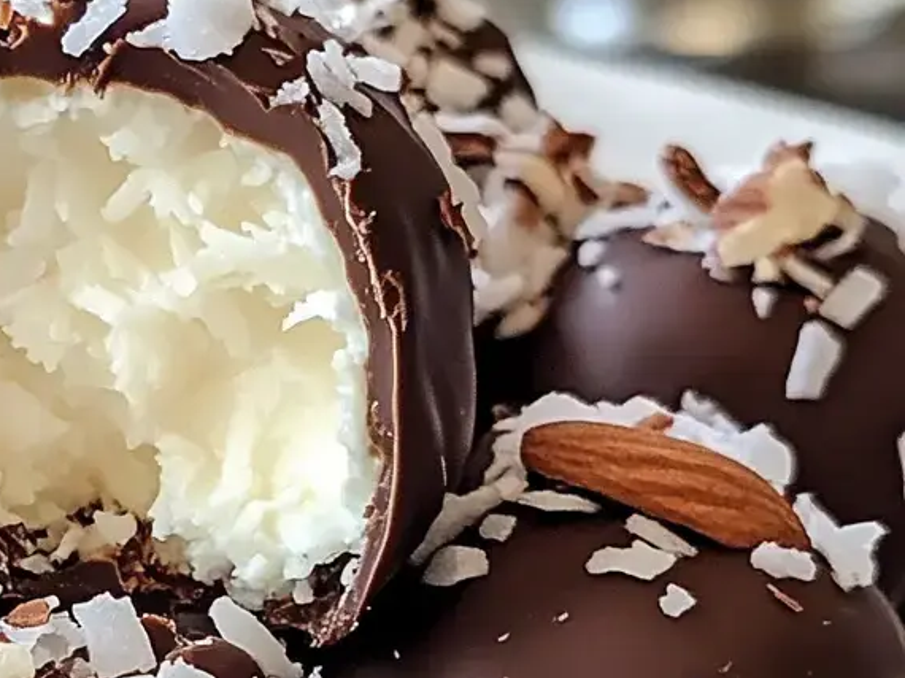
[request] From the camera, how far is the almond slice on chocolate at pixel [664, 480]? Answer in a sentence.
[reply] The camera sees the almond slice on chocolate at pixel [664, 480] at a depth of 0.18 m.
